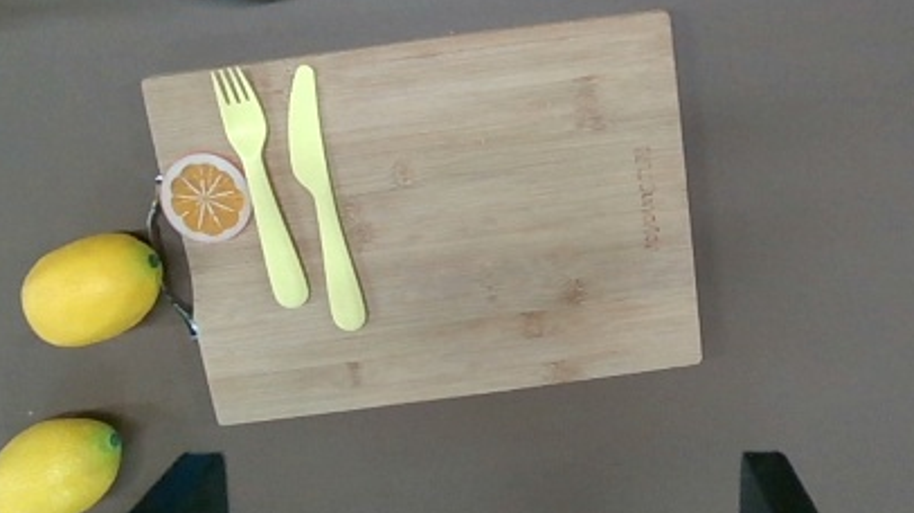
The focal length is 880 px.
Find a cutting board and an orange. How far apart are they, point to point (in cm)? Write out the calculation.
Cutting board: pixel (505, 165), depth ~ 55.4 cm
Orange: pixel (205, 201), depth ~ 54.8 cm
Gap across the image ~ 19.0 cm
Depth gap = 55.4 - 54.8 = 0.6 cm
Distance = sqrt(gap across the image**2 + depth gap**2) = sqrt(19.0**2 + 0.6**2) = 19.0 cm
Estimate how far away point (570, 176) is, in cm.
55.7
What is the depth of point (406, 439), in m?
0.602
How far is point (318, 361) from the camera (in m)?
0.576
